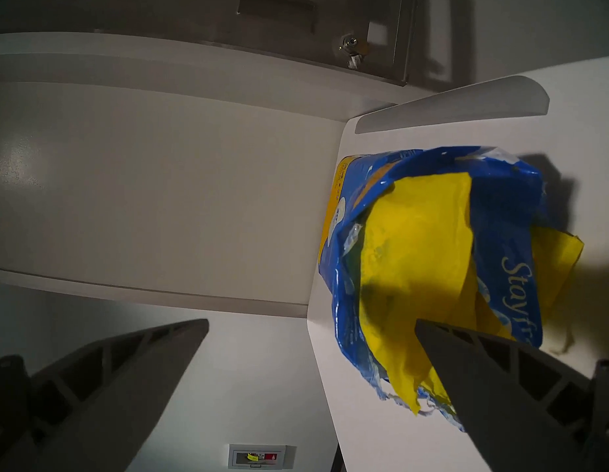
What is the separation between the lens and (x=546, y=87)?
175 mm

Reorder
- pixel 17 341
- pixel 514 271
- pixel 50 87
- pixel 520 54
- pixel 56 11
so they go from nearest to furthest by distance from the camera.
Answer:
pixel 514 271
pixel 56 11
pixel 520 54
pixel 50 87
pixel 17 341

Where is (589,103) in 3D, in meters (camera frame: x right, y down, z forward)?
(0.154, -0.072, 0.144)

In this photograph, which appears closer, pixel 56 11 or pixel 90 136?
pixel 56 11

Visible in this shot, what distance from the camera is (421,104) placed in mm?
332

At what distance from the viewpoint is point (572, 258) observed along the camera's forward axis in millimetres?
146

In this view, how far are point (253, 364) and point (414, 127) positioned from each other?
2.45 meters

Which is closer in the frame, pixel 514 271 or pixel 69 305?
pixel 514 271

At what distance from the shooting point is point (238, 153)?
678 millimetres

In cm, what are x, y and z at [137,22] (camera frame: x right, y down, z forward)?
(-17.7, -22.7, 30.4)

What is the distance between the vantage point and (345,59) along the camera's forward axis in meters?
0.34

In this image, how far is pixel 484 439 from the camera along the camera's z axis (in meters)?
0.07

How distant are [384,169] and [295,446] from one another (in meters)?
3.18

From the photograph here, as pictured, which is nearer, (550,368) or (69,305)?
(550,368)

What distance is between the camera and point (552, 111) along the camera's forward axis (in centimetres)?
17.0

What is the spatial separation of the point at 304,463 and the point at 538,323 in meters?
3.34

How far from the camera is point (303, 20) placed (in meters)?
0.33

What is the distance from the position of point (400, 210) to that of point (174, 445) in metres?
3.23

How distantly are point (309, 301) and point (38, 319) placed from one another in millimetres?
2417

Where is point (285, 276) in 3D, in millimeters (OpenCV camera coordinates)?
(-45, 97, 752)

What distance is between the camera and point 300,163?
0.70 metres

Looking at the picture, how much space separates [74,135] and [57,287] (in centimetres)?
34.9

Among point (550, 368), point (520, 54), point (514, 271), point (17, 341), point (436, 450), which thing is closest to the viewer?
point (550, 368)
